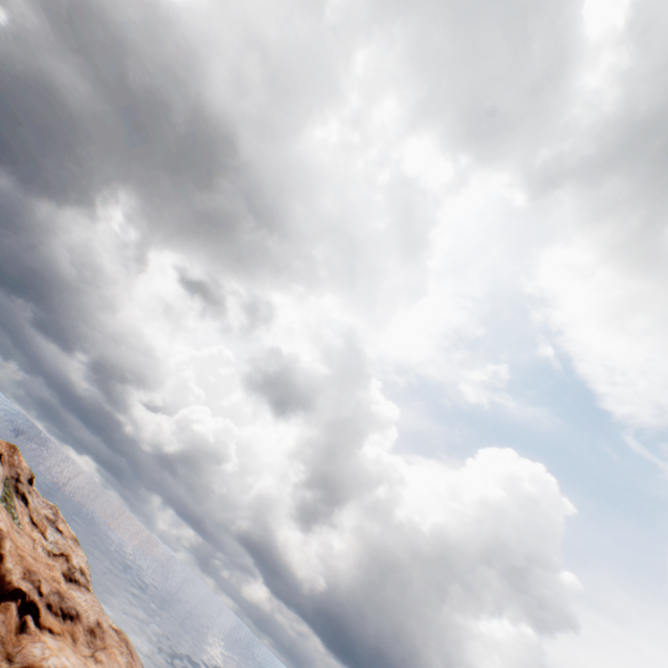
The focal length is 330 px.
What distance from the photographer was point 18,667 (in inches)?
1037

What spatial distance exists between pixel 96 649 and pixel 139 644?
64898 millimetres

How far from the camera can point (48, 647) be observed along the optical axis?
29.2m

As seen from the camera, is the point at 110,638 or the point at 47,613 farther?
the point at 110,638

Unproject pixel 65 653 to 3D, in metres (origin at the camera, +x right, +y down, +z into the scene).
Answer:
(-24.38, 29.02, 30.30)

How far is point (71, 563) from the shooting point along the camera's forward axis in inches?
1704

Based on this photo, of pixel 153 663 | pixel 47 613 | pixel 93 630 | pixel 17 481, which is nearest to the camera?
pixel 47 613

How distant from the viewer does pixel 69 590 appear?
36.4 m

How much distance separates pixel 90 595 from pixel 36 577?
16834mm

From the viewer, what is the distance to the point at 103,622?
3722 cm

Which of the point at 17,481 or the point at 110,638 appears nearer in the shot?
the point at 110,638

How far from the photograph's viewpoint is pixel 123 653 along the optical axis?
122 feet

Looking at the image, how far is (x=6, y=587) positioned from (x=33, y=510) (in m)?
17.3

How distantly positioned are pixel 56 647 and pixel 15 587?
6.85 metres

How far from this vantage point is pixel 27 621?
96.0 feet

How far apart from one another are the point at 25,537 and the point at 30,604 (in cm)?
1138

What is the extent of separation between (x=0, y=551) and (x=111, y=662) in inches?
684

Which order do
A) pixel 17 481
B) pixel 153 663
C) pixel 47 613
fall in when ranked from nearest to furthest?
pixel 47 613 → pixel 17 481 → pixel 153 663

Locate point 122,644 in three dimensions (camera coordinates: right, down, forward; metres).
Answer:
(-24.11, 35.42, 38.09)

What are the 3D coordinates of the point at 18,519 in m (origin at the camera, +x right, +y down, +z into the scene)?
(-36.78, 21.58, 38.91)

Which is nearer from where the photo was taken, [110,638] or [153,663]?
[110,638]

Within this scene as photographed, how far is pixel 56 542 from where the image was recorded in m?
43.8

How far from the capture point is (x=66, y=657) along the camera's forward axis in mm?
29969
